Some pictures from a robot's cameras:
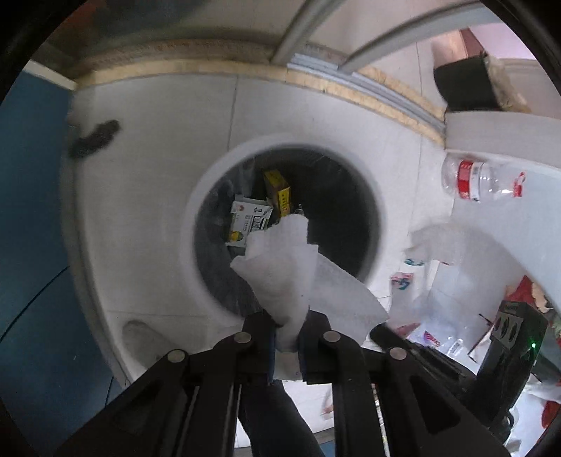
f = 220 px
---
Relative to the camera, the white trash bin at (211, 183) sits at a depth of 21.0cm.
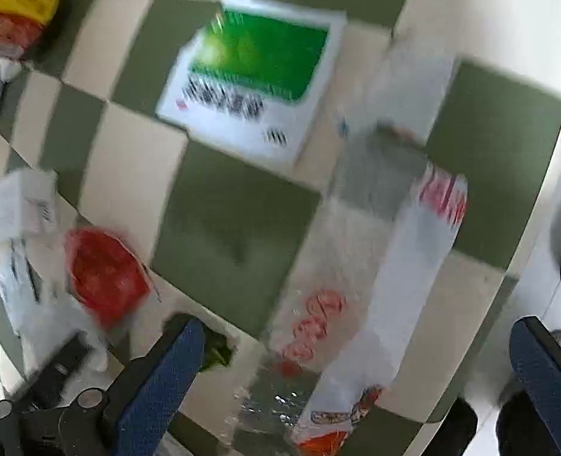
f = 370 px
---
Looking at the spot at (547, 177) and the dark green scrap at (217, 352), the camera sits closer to the spot at (547, 177).
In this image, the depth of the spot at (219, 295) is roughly 17.1cm.
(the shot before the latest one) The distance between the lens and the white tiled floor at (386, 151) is 54.6cm.
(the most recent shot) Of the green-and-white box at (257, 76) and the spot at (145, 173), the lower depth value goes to the green-and-white box at (257, 76).
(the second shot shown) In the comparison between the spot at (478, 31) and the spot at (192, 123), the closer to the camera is the spot at (478, 31).
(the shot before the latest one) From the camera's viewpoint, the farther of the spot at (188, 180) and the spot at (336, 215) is the spot at (188, 180).
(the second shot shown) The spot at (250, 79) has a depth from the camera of 16.0cm.
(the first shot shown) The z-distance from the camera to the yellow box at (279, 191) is 31.7cm.
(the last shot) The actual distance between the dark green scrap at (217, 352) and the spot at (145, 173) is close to 9.8cm.
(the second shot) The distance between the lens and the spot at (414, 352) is 13.5cm.
